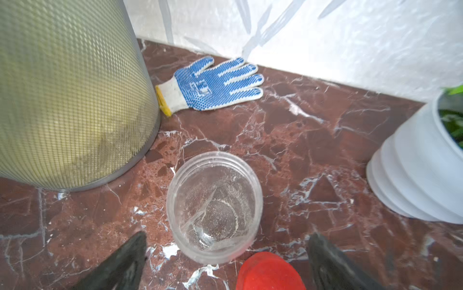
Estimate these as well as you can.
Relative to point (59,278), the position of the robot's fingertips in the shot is higher.
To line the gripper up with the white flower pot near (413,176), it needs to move 20.0 centimeters to the right.
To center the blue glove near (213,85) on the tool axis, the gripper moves 3.0 centimeters to the left and 4.3 centimeters up.
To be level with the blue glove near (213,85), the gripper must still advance 28.5 centimeters.
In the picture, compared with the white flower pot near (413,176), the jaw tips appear lower.
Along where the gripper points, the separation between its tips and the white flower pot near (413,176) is 8.2 centimeters.
